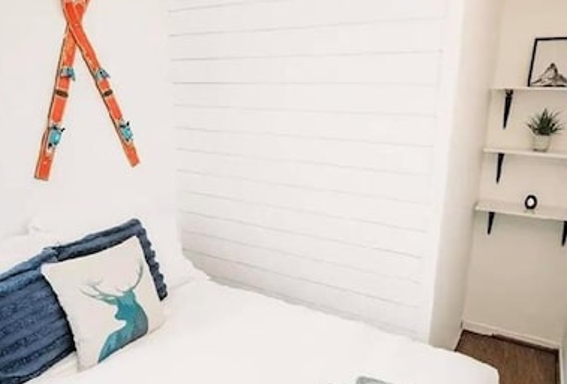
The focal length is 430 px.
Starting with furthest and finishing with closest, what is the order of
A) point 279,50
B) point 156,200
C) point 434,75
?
point 156,200 → point 279,50 → point 434,75

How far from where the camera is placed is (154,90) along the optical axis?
253cm

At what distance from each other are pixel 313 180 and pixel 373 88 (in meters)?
0.54

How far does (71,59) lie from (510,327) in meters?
3.08

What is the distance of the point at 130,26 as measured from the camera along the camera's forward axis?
7.72 feet

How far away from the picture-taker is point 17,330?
1.48 meters

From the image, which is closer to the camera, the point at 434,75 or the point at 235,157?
the point at 434,75

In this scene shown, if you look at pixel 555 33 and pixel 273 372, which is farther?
pixel 555 33

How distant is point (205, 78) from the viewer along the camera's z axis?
97.2 inches

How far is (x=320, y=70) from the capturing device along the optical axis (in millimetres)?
2078

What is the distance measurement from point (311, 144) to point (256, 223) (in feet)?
1.92

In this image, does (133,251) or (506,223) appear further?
(506,223)

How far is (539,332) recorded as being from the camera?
273 centimetres

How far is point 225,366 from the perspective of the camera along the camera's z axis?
1553 millimetres

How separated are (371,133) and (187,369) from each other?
1266 millimetres

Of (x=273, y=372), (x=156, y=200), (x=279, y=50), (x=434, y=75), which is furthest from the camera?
(x=156, y=200)

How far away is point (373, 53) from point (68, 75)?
138 cm

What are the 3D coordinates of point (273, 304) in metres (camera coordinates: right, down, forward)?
(-0.04, 0.54, 2.02)

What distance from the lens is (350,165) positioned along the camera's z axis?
2.07 meters

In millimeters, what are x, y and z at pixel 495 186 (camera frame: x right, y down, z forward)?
(1410, -38, 2707)

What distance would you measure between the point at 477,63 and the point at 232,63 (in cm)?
126

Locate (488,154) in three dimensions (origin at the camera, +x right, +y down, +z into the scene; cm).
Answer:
(135, -24, 271)

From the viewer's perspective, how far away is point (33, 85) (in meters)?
1.97
